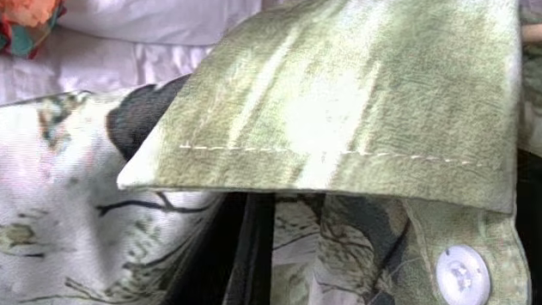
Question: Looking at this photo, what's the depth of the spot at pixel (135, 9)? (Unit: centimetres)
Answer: It's roughly 93.9 centimetres from the lens.

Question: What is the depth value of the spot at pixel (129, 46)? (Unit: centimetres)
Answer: It's about 98.3 centimetres away.

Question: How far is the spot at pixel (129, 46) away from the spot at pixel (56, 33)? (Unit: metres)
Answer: It's about 0.110 metres.

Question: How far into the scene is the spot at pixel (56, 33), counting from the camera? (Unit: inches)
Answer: It's about 37.0 inches away.

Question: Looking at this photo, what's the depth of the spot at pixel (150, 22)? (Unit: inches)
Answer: 38.1 inches.

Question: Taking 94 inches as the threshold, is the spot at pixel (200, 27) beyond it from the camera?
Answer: no

